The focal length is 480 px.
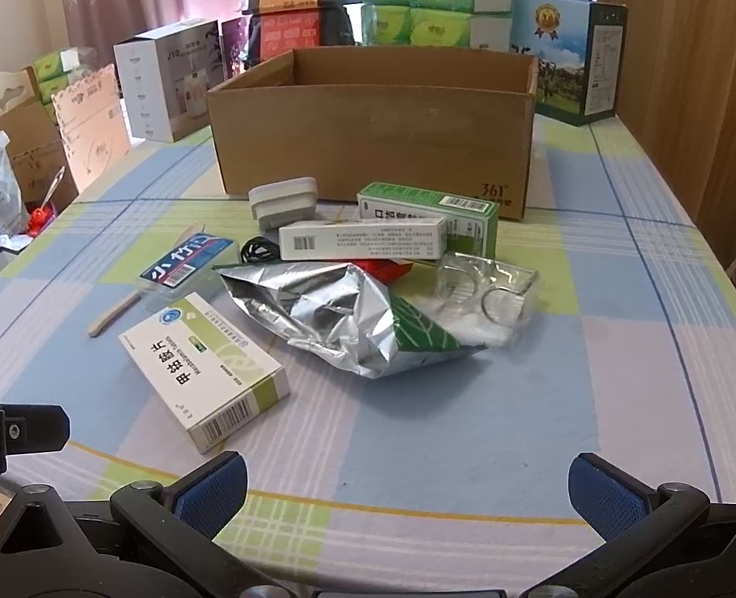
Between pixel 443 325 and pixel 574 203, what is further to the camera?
pixel 574 203

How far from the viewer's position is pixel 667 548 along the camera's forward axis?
61mm

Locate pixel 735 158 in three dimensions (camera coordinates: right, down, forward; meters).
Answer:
(0.752, -0.316, 0.786)

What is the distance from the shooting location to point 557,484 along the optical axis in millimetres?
239

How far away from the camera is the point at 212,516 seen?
0.337 feet

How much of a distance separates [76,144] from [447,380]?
1357mm

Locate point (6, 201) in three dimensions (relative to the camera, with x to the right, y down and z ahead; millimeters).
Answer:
(-986, -285, 1054)

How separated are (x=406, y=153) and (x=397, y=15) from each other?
411 millimetres

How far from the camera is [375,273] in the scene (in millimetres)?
365

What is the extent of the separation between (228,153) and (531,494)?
0.45m

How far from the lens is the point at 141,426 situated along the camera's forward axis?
11.47 inches

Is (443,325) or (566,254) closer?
(443,325)

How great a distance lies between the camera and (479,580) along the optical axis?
0.20 metres

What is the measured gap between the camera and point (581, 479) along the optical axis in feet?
0.38

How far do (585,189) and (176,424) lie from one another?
481mm

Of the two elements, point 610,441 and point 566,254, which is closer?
point 610,441

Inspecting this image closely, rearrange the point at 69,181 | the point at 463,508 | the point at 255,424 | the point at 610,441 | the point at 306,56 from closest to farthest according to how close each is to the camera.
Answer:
the point at 463,508 < the point at 610,441 < the point at 255,424 < the point at 306,56 < the point at 69,181

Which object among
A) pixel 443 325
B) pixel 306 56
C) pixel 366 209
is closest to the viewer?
pixel 443 325

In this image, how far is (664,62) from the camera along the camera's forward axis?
0.71 meters

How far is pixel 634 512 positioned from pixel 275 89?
46.7 cm

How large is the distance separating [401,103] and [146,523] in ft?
1.37

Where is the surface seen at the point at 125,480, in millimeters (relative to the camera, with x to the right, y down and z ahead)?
(-149, 106, 258)

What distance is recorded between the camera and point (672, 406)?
27.0 cm
